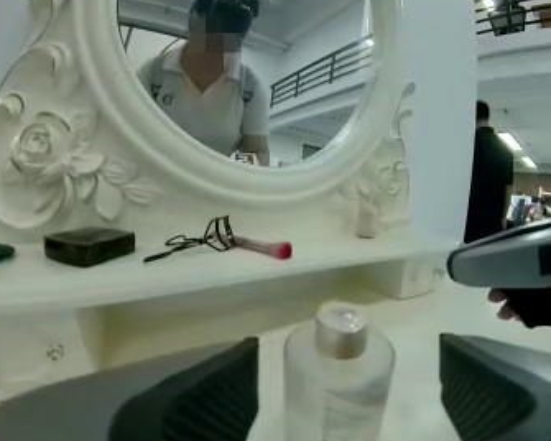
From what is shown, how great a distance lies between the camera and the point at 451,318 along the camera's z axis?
280mm

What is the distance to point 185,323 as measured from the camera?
0.929 ft

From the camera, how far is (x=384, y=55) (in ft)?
1.318

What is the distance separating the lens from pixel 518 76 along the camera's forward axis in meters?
1.566

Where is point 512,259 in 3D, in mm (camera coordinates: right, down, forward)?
(135, 25, 101)

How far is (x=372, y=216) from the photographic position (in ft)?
1.240

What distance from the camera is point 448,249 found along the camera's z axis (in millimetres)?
350

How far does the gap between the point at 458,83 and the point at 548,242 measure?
30.80 inches

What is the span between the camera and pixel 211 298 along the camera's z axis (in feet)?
1.011

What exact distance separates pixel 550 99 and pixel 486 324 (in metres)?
3.865

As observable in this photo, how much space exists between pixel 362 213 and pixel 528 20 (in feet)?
12.712

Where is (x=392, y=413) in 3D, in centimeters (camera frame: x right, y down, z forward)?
(8.1, 15.5, 15.2)

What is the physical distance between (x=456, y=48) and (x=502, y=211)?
1.136 meters

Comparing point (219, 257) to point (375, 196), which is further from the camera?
point (375, 196)

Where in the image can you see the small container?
[336,407]

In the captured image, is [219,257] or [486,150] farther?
[486,150]

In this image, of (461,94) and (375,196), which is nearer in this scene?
(375,196)

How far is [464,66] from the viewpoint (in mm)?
596
